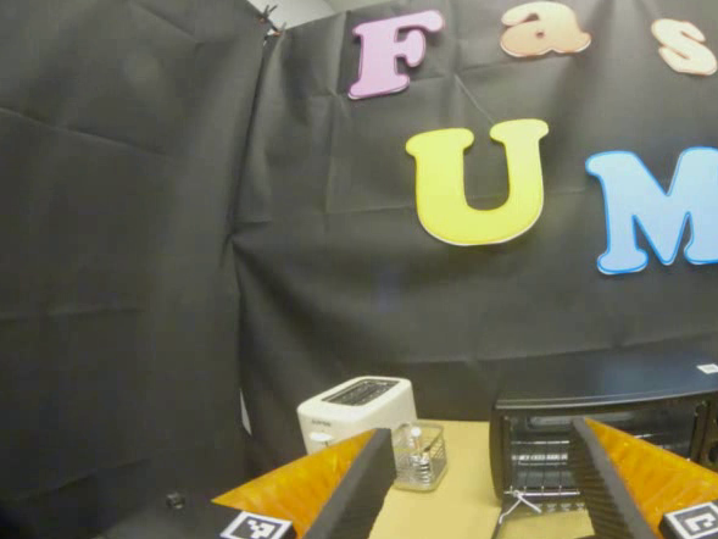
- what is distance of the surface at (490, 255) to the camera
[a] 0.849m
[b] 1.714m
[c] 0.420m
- [a]
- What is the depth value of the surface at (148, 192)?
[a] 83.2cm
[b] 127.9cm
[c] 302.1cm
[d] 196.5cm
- [a]
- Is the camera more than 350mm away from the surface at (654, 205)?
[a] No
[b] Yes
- [b]
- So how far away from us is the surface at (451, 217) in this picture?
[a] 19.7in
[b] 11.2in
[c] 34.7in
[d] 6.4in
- [c]
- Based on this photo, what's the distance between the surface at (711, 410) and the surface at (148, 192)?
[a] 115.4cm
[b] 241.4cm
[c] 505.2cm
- [a]
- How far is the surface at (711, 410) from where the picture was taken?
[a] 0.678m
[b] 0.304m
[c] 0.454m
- [b]
